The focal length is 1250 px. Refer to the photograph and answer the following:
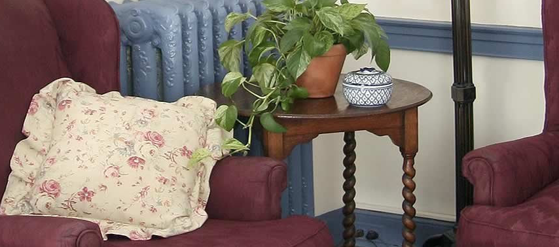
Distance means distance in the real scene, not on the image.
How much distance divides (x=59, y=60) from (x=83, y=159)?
375 millimetres

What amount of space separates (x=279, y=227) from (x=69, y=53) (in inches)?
29.2

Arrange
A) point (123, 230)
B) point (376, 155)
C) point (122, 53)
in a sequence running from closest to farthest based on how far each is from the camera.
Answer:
point (123, 230) < point (122, 53) < point (376, 155)

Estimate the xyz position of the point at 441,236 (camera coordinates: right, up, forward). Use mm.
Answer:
(502, -351, 3889)

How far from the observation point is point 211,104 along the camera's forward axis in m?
3.09

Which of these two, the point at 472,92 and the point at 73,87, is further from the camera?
the point at 472,92

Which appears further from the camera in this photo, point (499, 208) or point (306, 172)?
point (306, 172)

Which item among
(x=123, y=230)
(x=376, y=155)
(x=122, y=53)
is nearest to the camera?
(x=123, y=230)

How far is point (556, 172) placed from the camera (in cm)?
338

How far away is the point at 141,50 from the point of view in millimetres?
3437

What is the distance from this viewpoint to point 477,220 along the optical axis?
301 cm

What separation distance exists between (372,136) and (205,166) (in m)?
1.36

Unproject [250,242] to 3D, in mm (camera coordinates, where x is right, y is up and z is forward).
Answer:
(-65, -265, 2762)

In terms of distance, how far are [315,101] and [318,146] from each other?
101cm

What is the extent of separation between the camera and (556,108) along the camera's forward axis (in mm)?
3476

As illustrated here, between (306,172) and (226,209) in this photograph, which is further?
(306,172)

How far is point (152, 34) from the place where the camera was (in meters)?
3.43

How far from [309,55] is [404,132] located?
0.32 metres

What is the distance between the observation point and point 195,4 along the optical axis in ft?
11.6

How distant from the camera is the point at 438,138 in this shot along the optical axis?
4.12 m

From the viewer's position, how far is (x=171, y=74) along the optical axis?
344cm

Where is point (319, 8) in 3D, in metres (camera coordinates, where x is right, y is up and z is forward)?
(0.10, 0.29, 3.18)

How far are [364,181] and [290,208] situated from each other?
1.43 feet
